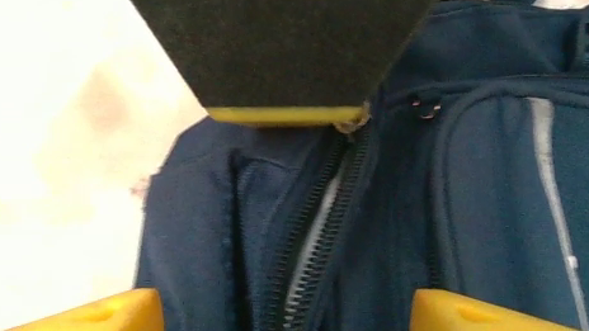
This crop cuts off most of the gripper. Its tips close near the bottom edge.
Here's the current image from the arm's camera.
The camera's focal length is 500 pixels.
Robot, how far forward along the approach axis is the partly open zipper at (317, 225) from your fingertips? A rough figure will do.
roughly 4 centimetres
